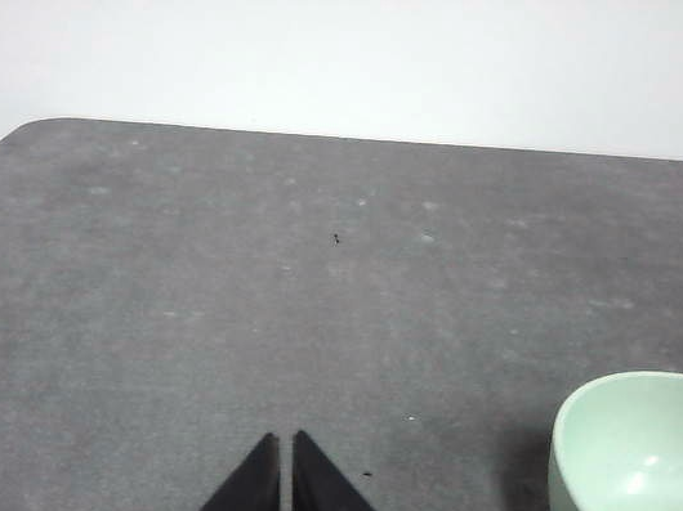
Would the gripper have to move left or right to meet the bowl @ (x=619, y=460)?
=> Right
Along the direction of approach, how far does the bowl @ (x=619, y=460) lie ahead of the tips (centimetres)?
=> 11.4 centimetres
